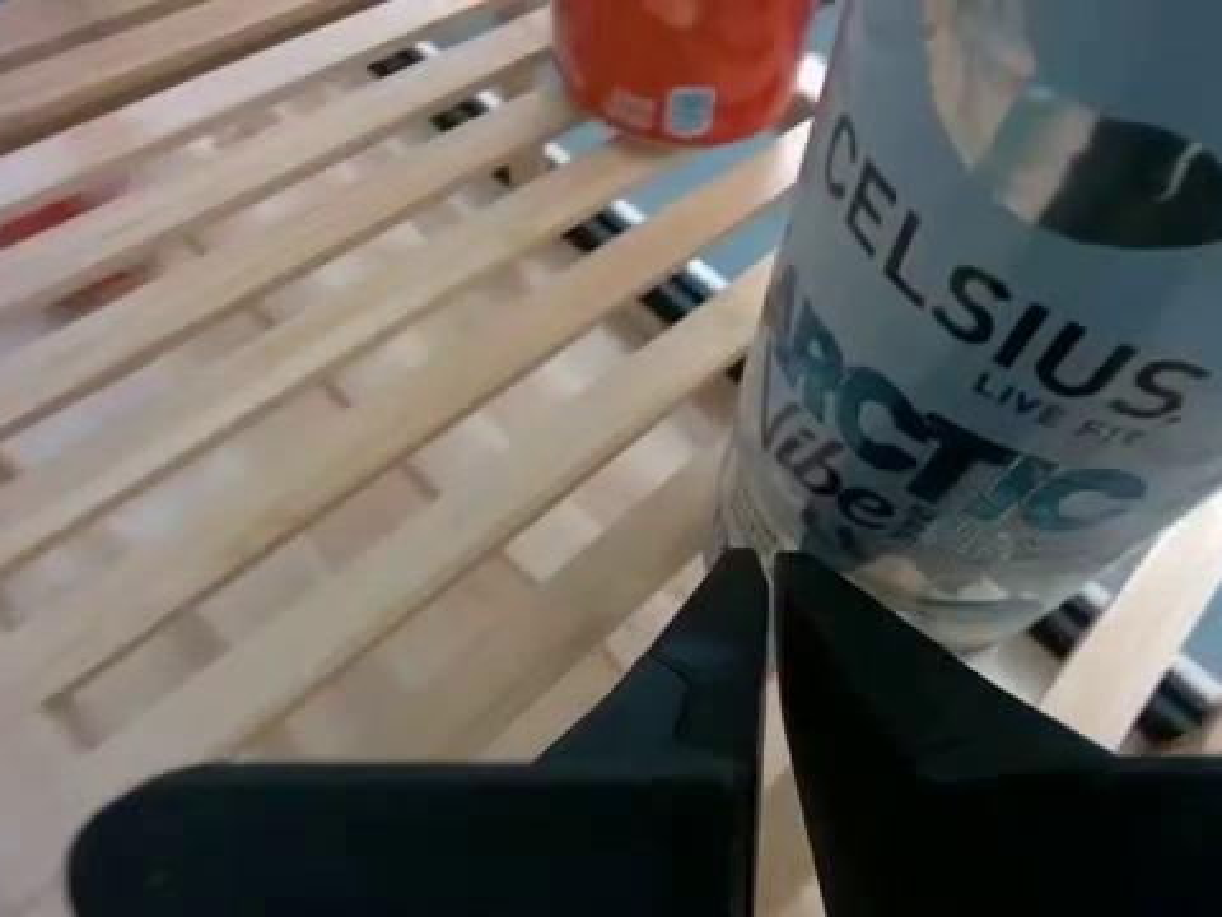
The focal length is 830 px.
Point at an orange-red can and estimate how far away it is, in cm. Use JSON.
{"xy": [675, 64], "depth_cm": 18.7}
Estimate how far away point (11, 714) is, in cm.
13.4
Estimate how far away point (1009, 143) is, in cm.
6.3
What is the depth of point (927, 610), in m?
0.113
